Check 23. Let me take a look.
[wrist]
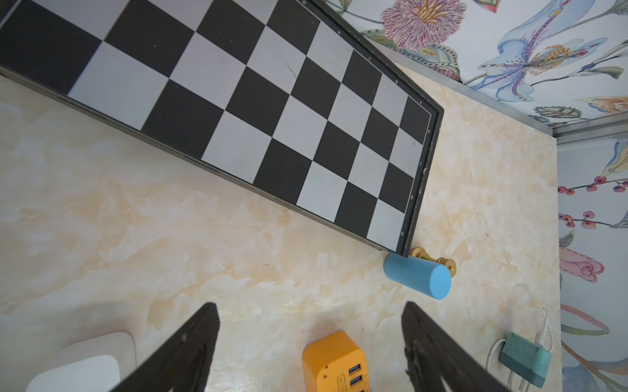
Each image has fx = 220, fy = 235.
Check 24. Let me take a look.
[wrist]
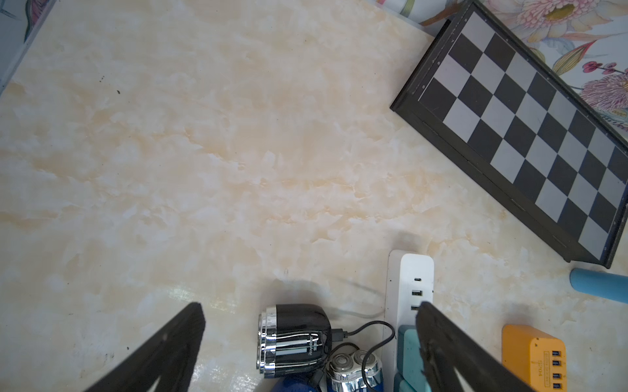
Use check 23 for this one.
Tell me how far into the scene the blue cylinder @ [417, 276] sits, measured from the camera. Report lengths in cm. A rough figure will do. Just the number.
21
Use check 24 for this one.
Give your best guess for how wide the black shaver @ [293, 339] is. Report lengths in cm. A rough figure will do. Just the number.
7
